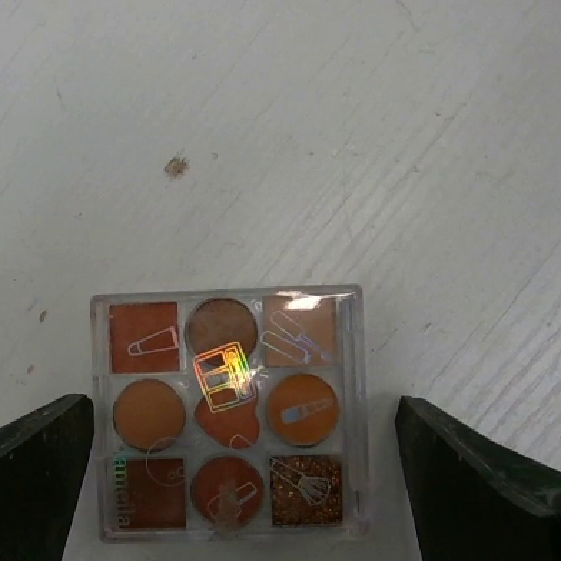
How far back from the lens is the square palette at (x=231, y=391) in centimeters? Number only.
Answer: 15
